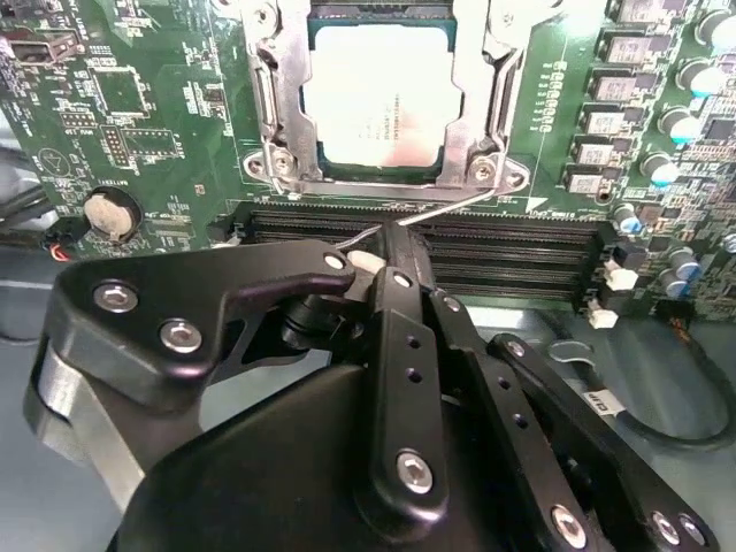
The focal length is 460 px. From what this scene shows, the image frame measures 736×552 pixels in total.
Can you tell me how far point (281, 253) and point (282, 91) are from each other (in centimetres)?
6.9

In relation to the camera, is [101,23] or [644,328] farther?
[644,328]

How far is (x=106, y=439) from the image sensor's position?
0.065m

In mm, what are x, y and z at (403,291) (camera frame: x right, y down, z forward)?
(9, 5, 116)

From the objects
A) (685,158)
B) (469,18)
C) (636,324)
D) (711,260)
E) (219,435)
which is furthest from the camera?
(636,324)

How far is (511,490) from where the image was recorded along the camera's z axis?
0.071 m

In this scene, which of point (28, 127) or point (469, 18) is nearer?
point (469, 18)

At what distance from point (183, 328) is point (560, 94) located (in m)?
0.131

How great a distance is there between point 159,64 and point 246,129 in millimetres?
34

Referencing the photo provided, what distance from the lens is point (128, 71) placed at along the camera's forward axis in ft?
0.507

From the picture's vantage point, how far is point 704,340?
0.609 feet

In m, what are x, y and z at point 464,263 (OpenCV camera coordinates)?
(0.040, -0.004, 0.187)

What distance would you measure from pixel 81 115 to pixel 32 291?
3.99 inches

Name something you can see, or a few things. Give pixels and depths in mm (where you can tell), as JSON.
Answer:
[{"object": "coin battery", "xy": [109, 214], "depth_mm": 188}, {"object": "thin wire lever", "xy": [460, 206]}, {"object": "cpu", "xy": [385, 97], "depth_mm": 141}]

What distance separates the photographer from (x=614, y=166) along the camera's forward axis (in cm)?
15.4

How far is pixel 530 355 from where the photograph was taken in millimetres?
118

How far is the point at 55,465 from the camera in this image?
0.152 m

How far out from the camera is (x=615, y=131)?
140 millimetres
